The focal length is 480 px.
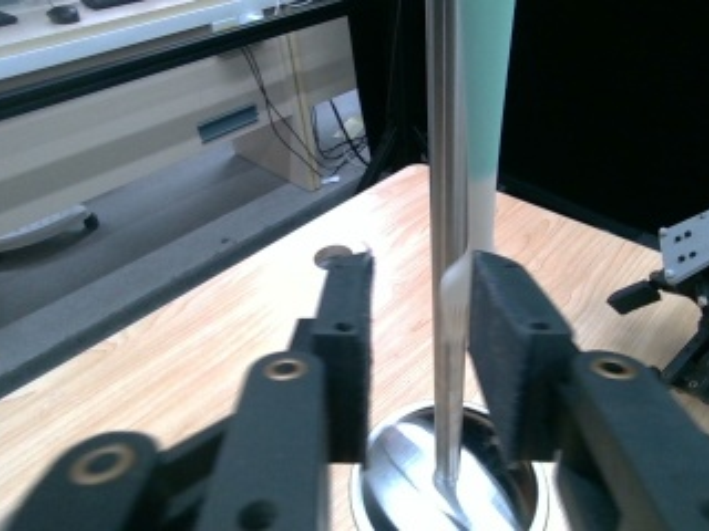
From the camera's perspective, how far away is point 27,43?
3.608 feet

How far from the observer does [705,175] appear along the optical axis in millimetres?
897

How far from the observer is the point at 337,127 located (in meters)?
2.13

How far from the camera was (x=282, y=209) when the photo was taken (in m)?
1.81

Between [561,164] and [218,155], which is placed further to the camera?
[218,155]

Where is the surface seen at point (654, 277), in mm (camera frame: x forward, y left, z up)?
(405, -260, -10)

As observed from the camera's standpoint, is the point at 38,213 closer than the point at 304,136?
Yes

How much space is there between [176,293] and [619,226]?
49.18 inches

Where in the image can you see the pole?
(446,222)

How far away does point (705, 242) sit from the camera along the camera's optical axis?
1.055 feet

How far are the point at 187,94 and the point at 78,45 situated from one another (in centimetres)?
33.6

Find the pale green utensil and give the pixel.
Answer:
(484, 122)

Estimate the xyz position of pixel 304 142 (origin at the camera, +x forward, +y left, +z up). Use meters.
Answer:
(1.773, 0.181, 0.451)

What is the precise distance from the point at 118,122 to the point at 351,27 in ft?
2.25

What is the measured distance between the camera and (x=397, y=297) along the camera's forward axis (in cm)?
52.6

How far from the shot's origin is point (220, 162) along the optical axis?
2.17 meters

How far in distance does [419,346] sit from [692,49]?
77.3 centimetres

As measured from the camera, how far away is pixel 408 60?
1.20 metres

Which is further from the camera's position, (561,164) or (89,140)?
(89,140)
